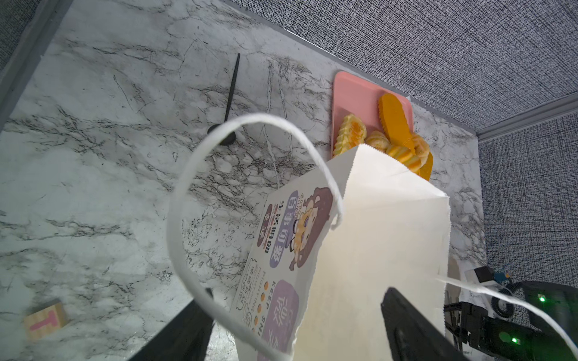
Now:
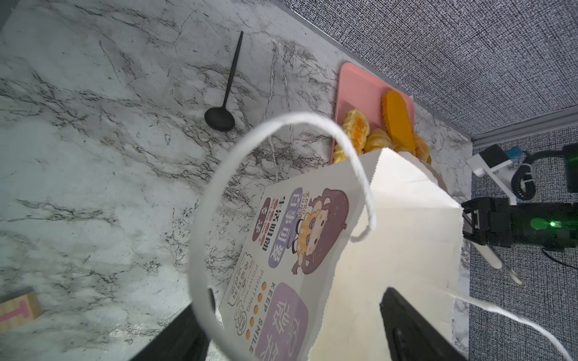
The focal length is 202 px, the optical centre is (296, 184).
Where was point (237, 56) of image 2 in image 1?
[235, 76]
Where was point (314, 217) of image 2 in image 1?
[307, 216]
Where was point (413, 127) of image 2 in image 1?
[411, 127]
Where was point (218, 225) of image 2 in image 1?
[225, 233]
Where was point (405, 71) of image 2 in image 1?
[400, 73]
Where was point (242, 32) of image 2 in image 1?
[239, 54]
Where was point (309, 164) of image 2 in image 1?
[308, 170]
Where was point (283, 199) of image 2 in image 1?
[282, 203]
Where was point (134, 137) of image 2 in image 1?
[145, 157]
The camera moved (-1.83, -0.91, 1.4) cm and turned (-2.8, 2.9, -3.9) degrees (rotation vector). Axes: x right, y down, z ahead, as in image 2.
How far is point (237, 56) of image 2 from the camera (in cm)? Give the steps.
Same point in image 1: (235, 76)
Lens distortion: small, but non-square pixels can throw off triangulation
Depth by eye ≈ 38.4 cm
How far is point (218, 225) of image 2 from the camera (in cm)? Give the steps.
Same point in image 1: (225, 233)
Lens distortion: small
Corrected for the turn = (225, 233) rotated by (2.8, -2.9, 3.9) degrees = (211, 218)
Parallax in x = 211 - 218 = -7 px, too small to triangulate
Depth by eye ≈ 34.0 cm
